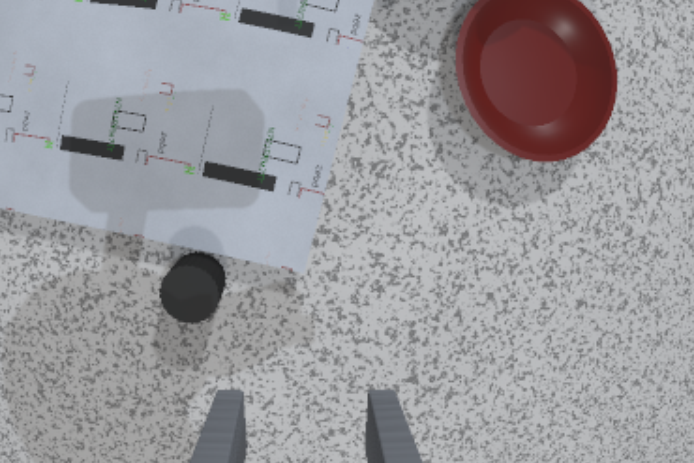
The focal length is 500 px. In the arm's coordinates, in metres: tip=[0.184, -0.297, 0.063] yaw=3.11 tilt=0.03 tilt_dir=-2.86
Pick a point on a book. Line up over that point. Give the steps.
Book: pixel (147, 81)
Going straight down, the gripper lands at: (298, 276)
Error right in the picture ≈ -0.061 m
Error up in the picture ≈ 0.087 m
Picture right, in the arm's axes = (cos(yaw), sin(yaw)) = (cos(3.11), sin(3.11)) = (-1.000, 0.032)
Picture up, in the arm's axes = (-sin(yaw), cos(yaw)) = (-0.032, -1.000)
Move = error right · picture right + error up · picture up = -0.061 · (-1.000, 0.032) + 0.087 · (-0.032, -1.000) = (0.058, -0.089) m
Goal = tip + move = (0.184, -0.297) + (0.058, -0.089) = (0.242, -0.386) m
Distance to move = √(0.058² + (-0.089)²) = 0.106 m
Lined up already (within 0.02 m)? 0.106 ≥ 0.02, so no
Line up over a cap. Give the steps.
Cap: pixel (194, 287)
Going straight down, the gripper lands at: (298, 276)
Error right in the picture ≈ -0.042 m
Error up in the picture ≈ 0.003 m
Picture right, in the arm's axes = (cos(yaw), sin(yaw)) = (cos(3.11), sin(3.11)) = (-1.000, 0.032)
Picture up, in the arm's axes = (-sin(yaw), cos(yaw)) = (-0.032, -1.000)
Move = error right · picture right + error up · picture up = -0.042 · (-1.000, 0.032) + 0.003 · (-0.032, -1.000) = (0.042, -0.004) m
Goal = tip + move = (0.184, -0.297) + (0.042, -0.004) = (0.226, -0.301) m
Distance to move = √(0.042² + (-0.004)²) = 0.042 m
Lined up already (within 0.02 m)? 0.042 ≥ 0.02, so no
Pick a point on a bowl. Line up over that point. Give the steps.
Bowl: pixel (537, 70)
Going straight down, the gripper lands at: (298, 276)
Error right in the picture ≈ 0.106 m
Error up in the picture ≈ 0.096 m
Picture right, in the arm's axes = (cos(yaw), sin(yaw)) = (cos(3.11), sin(3.11)) = (-1.000, 0.032)
Picture up, in the arm's axes = (-sin(yaw), cos(yaw)) = (-0.032, -1.000)
Move = error right · picture right + error up · picture up = 0.106 · (-1.000, 0.032) + 0.096 · (-0.032, -1.000) = (-0.109, -0.093) m
Goal = tip + move = (0.184, -0.297) + (-0.109, -0.093) = (0.075, -0.390) m
Distance to move = √((-0.109)² + (-0.093)²) = 0.143 m
Lined up already (within 0.02 m)? 0.143 ≥ 0.02, so no
